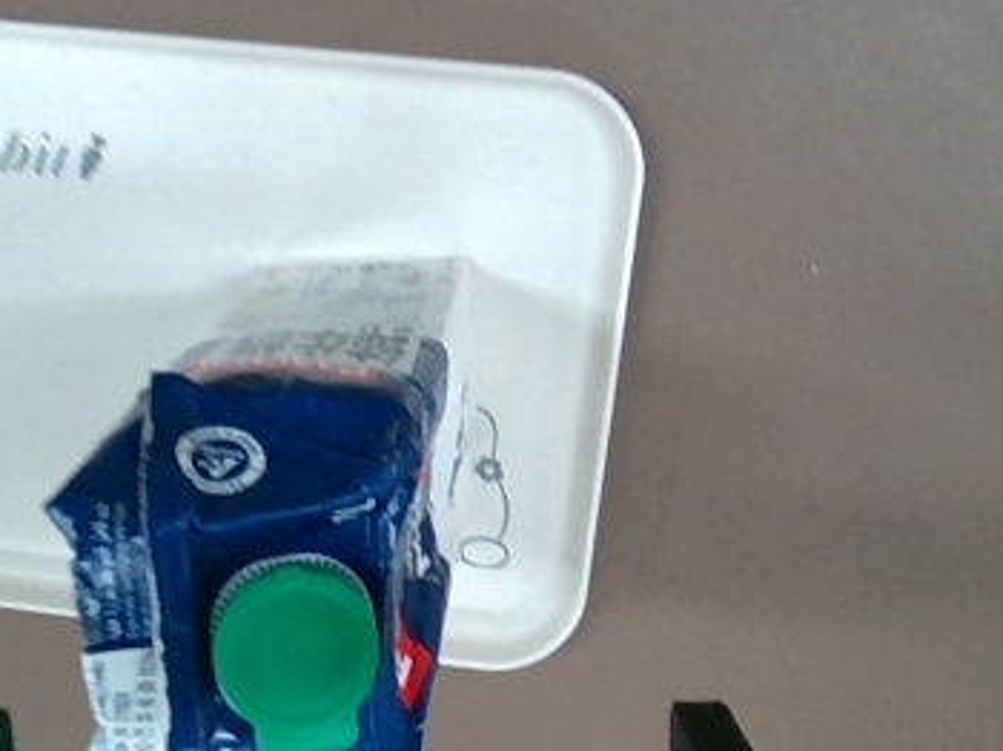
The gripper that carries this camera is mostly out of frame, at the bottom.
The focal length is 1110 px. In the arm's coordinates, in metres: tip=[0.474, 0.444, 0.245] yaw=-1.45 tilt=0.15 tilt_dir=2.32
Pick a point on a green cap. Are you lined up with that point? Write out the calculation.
Green cap: pixel (290, 617)
Where the gripper would land: (390, 573)
Offset right in the picture ~ -0.016 m
Offset up in the picture ~ -0.003 m
Picture right, in the arm's axes = (cos(yaw), sin(yaw)) = (cos(-1.45), sin(-1.45)) = (0.121, -0.993)
Picture up, in the arm's axes = (-sin(yaw), cos(yaw)) = (0.993, 0.121)
Move = offset right * picture right + offset up * picture up = -0.016 * (0.121, -0.993) + (-0.003) * (0.993, 0.121) = (-0.005, 0.016) m
Target = tip + move = (0.474, 0.444) + (-0.005, 0.016) = (0.469, 0.460) m
Distance to move = sqrt((-0.005)**2 + 0.016**2) = 0.017 m
Lined up (within 0.02 m)? 0.017 < 0.02, so yes
